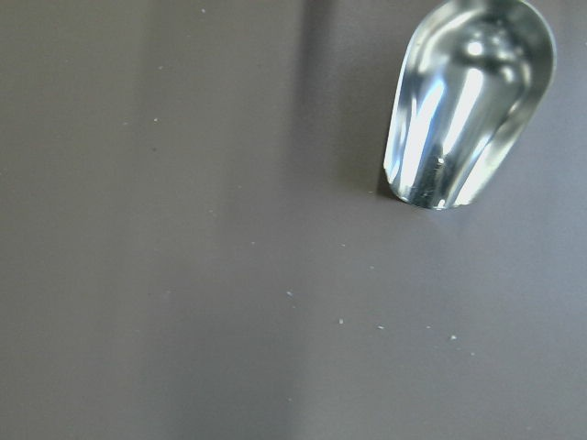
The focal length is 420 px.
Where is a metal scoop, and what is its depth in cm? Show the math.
Position in the image: (478, 69)
Edges: (398, 88), (530, 116)
Size in pixels = sqrt((530 - 398)**2 + (116 - 88)**2) = 135 px
Real size ~ 9.1 cm
Depth = focal length * real size / size in pixels = 420 * 9.1 / 135 = 28.3 cm
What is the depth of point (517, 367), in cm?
30.0
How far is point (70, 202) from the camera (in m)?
0.323
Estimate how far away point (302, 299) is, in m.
0.310
